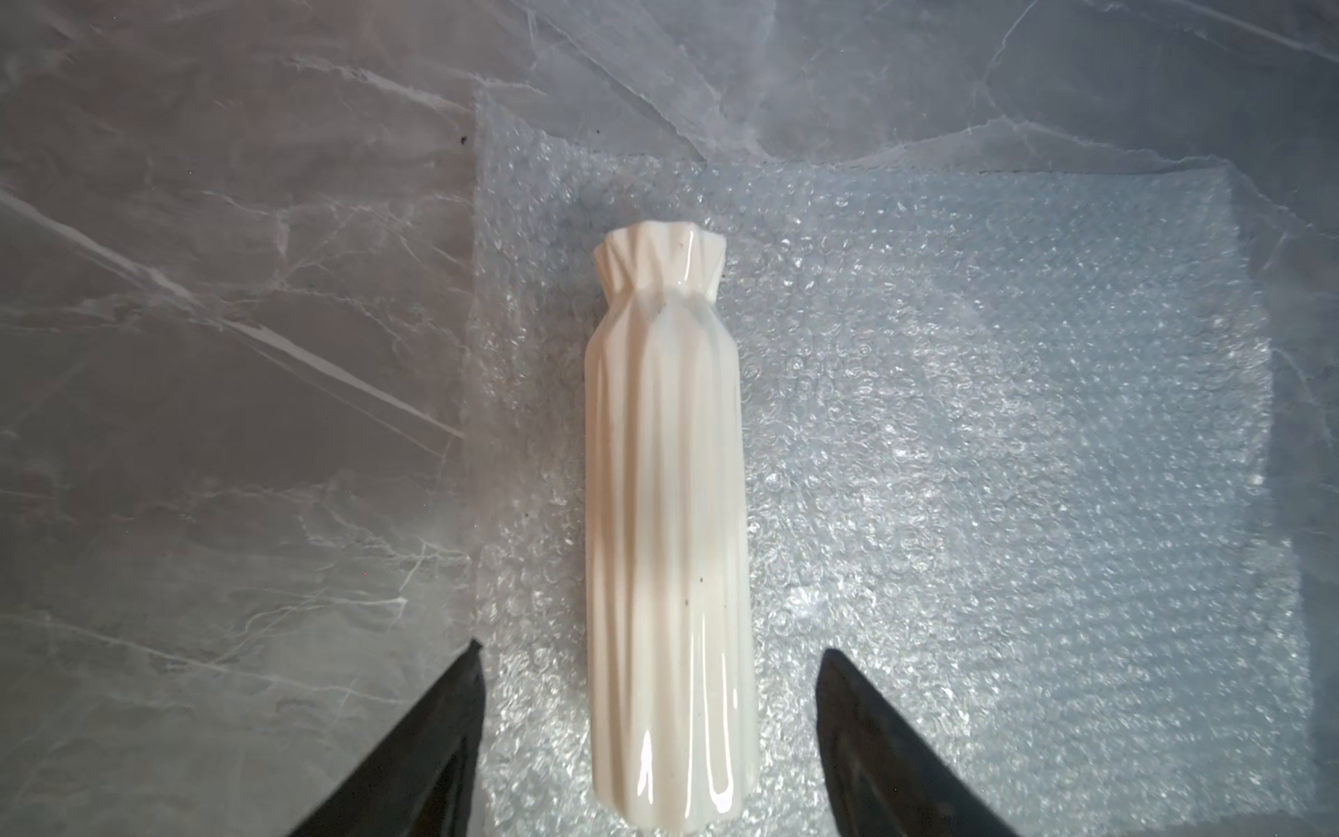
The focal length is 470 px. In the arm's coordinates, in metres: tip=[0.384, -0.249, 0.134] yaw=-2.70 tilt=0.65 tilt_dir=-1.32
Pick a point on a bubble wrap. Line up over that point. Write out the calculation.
Bubble wrap: pixel (1001, 338)
Going straight down, the gripper lands at: (633, 612)
Error right in the image ≈ 0.193 m
Error up in the image ≈ 0.108 m
Image right, in the arm's axes = (cos(yaw), sin(yaw)) = (cos(-2.70), sin(-2.70)) = (-0.904, -0.427)
Image up, in the arm's axes = (-sin(yaw), cos(yaw)) = (0.427, -0.904)
Move = error right · image right + error up · image up = 0.193 · (-0.904, -0.427) + 0.108 · (0.427, -0.904) = (-0.128, -0.180) m
New position = tip + move = (0.384, -0.249) + (-0.128, -0.180) = (0.256, -0.429) m
Distance to move = √((-0.128)² + (-0.180)²) = 0.221 m
Lined up before the move (within 0.02 m)? 0.221 ≥ 0.02, so no
